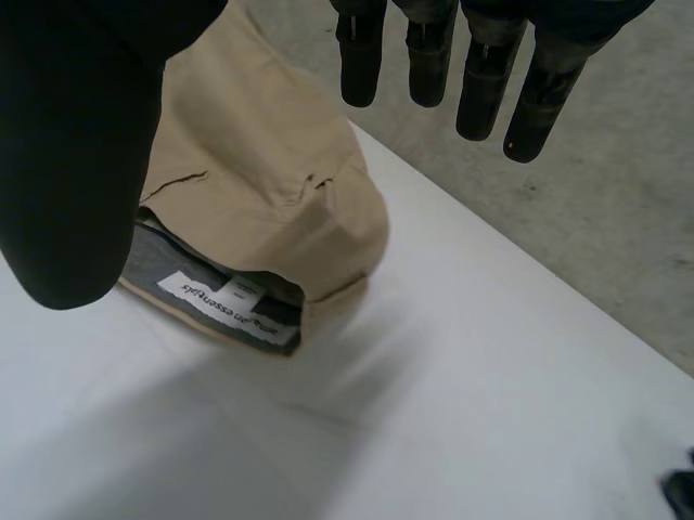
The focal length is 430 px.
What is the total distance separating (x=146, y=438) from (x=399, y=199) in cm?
40.4

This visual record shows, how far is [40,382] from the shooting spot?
0.16 m

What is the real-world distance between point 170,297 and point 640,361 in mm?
533

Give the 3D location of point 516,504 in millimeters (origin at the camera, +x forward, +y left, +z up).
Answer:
(226, -93, -132)

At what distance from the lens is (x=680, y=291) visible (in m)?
0.54

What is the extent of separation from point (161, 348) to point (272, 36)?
0.73 m

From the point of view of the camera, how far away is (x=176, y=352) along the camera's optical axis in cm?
19.7

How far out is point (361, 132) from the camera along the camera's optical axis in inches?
27.48

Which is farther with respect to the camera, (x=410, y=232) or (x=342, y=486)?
(x=410, y=232)

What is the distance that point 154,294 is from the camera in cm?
21.6

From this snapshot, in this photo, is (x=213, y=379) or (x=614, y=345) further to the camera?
(x=614, y=345)

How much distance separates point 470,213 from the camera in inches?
24.95

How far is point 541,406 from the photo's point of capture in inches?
12.27

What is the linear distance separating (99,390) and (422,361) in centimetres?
19.0

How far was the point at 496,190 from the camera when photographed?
63.1 centimetres

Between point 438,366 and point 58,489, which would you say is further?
point 438,366

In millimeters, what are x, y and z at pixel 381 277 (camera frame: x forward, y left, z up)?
(343, -30, -17)
